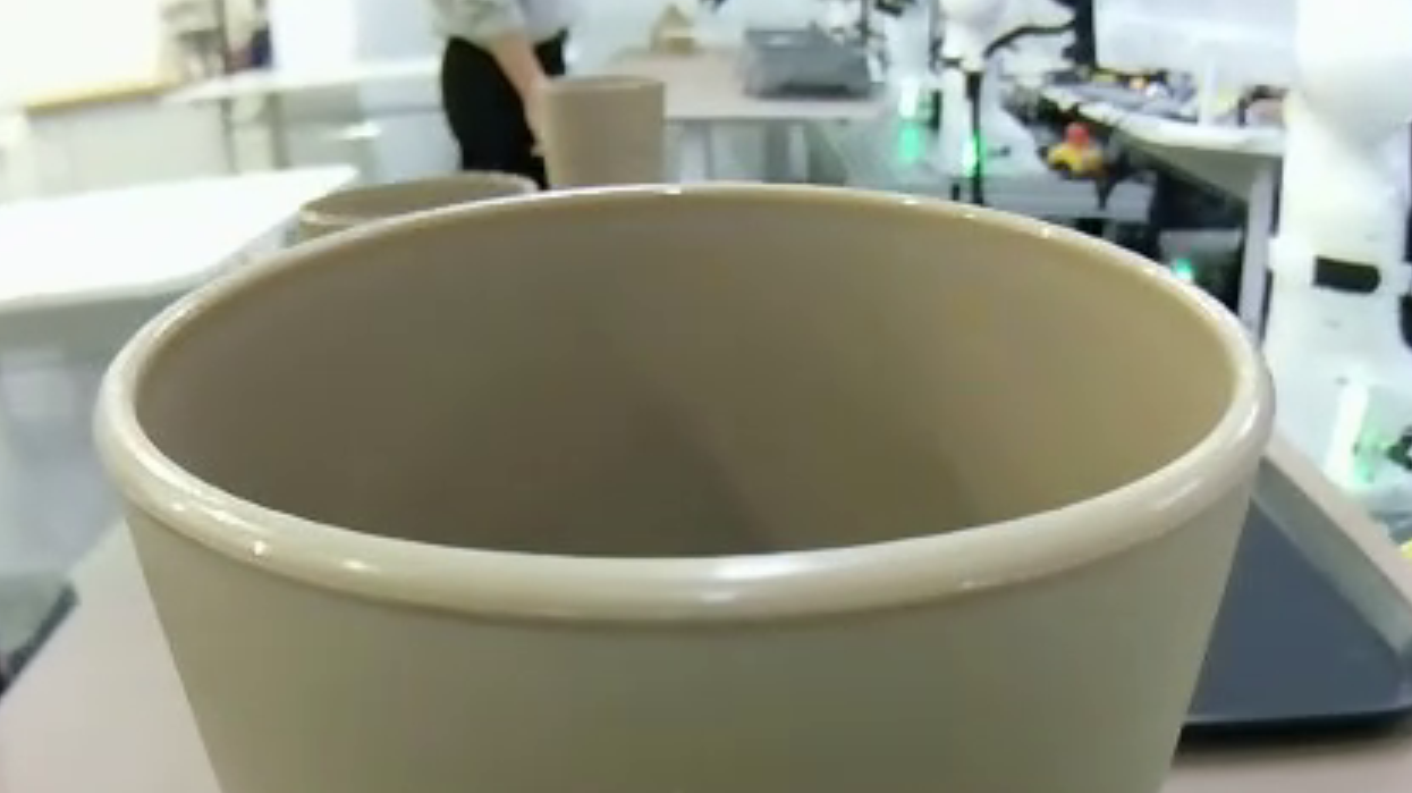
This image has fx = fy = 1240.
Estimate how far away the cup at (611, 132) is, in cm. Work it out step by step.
Real span ≈ 8.2 cm
Endpoints: (539, 132), (665, 132)
Span in the image = 665 − 539 = 126 px
Depth = focal length × real span ÷ span in the image = 1240 × 8.2 ÷ 126 = 80.7 cm
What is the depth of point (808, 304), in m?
0.114
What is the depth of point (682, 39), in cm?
454.2
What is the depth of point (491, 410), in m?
0.115
